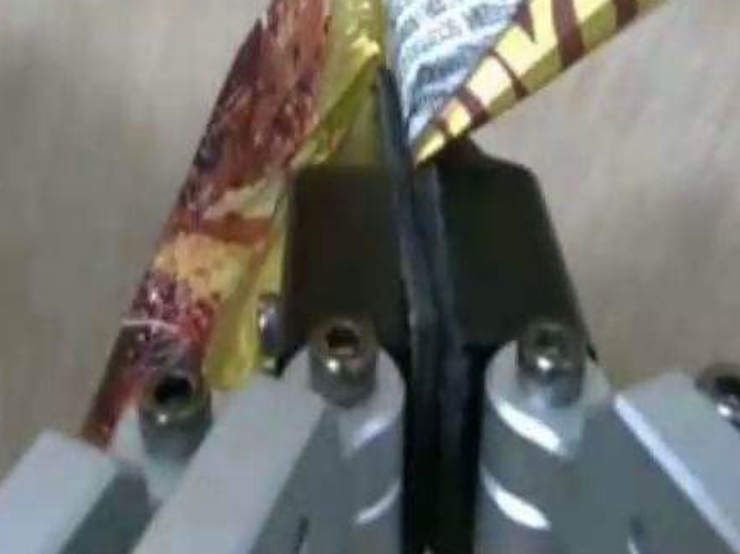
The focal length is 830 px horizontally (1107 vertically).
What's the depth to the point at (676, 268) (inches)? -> The camera is 7.1 in from the point at (676, 268).
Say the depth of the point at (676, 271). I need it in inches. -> Somewhere near 7.1 in.
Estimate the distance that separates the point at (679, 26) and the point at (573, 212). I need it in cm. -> Somewhere around 5.4 cm.
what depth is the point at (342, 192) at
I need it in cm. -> I'd estimate 12.1 cm.
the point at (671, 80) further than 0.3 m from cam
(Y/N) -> N
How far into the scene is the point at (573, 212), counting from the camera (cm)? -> Depth: 19.3 cm.
